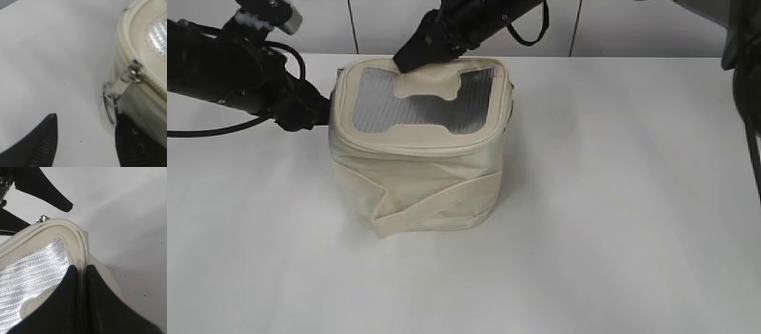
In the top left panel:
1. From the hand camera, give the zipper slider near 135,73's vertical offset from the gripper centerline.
4.9 cm up
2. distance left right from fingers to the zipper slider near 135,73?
2.2 cm to the right
